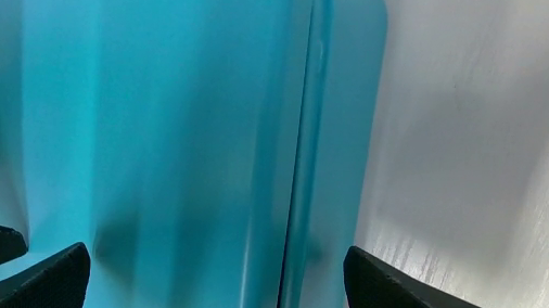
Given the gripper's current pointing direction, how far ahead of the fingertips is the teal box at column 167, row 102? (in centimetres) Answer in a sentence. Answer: Looking down the gripper's axis, the fingertips are behind the teal box at column 167, row 102 by 1.5cm.
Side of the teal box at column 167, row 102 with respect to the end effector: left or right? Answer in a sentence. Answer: With respect to the fingers, the teal box at column 167, row 102 is located on the left.
